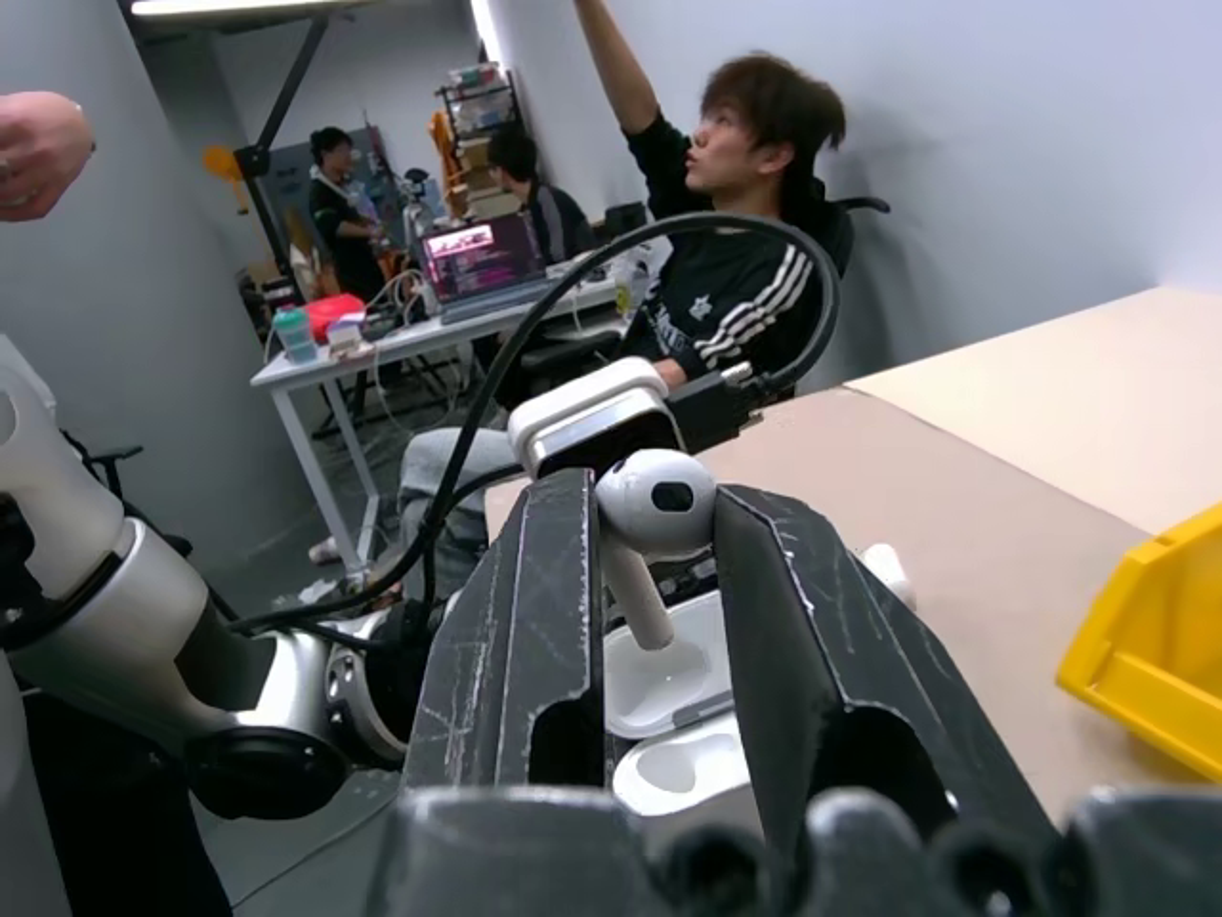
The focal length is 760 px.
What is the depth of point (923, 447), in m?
0.631
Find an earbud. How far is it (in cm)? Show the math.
Location: (659, 495)
Endpoints: (655, 449), (655, 556)
Span in the image = 556 − 449 = 107 px
Actual span ≈ 1.5 cm
Distance = focal length × actual span / span in the image = 760 × 1.5 / 107 = 10.7 cm
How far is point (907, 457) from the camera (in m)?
0.619
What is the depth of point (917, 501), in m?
0.551
